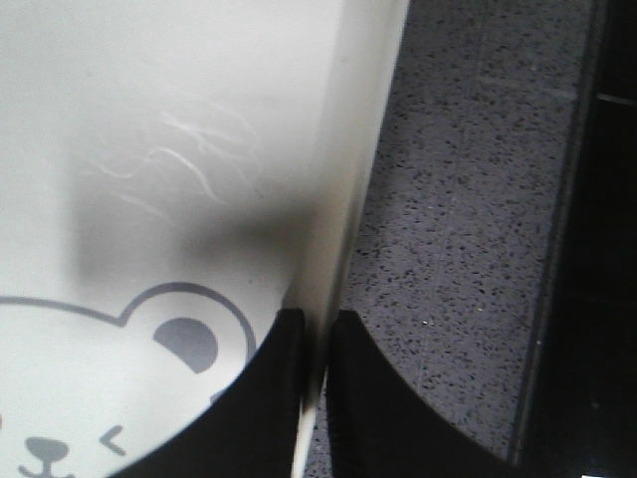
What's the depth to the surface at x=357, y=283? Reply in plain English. The surface at x=357, y=283 is at a depth of 25.1 cm.
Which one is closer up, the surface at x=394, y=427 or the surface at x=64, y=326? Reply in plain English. Of the surface at x=394, y=427 and the surface at x=64, y=326, the shallower in depth is the surface at x=394, y=427.
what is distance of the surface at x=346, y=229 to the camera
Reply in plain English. The z-distance from the camera to the surface at x=346, y=229 is 14.4 cm.
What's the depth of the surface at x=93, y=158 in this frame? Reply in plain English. The surface at x=93, y=158 has a depth from the camera of 13.5 cm.
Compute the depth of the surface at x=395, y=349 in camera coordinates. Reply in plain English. Measured from the camera, the surface at x=395, y=349 is 25.3 cm away.
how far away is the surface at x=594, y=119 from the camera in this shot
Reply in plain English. The camera is separated from the surface at x=594, y=119 by 24.7 cm.
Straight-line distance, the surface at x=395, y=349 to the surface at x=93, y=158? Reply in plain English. From the surface at x=395, y=349 to the surface at x=93, y=158 it is 17.5 cm.
